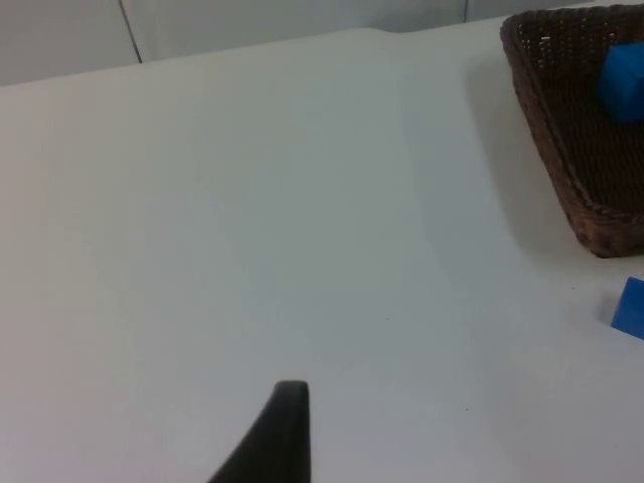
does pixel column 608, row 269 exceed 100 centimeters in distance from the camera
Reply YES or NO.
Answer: NO
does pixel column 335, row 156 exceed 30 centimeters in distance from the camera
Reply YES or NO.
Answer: YES
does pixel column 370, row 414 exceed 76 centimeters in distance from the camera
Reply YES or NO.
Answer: NO
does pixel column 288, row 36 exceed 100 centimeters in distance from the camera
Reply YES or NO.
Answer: NO
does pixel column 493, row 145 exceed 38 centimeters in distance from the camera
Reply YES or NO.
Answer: YES
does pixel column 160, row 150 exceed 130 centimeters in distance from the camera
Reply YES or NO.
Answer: NO
